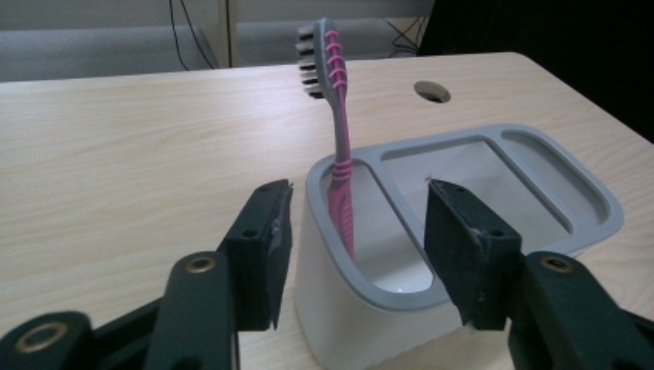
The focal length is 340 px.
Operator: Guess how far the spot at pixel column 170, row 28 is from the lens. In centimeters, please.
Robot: 151.8
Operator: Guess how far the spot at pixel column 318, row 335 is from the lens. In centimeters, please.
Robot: 17.7
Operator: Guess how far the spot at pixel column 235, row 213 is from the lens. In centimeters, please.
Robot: 25.8
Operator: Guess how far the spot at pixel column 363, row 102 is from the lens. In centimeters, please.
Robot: 38.6
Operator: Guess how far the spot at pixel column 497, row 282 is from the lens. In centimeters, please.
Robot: 7.2
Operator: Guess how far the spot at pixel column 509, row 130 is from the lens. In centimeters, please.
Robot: 18.8
